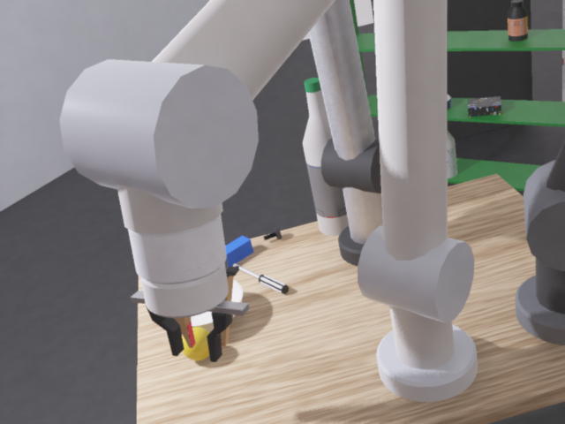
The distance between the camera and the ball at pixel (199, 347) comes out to three feet.
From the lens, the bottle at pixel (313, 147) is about four feet away.
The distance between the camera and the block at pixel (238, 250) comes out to four feet.
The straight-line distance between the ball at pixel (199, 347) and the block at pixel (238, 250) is one foot.
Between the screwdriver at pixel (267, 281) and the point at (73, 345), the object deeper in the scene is the point at (73, 345).
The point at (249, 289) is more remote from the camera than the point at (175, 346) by two feet.
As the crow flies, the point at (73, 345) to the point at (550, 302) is six feet.
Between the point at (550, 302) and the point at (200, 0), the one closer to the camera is the point at (550, 302).
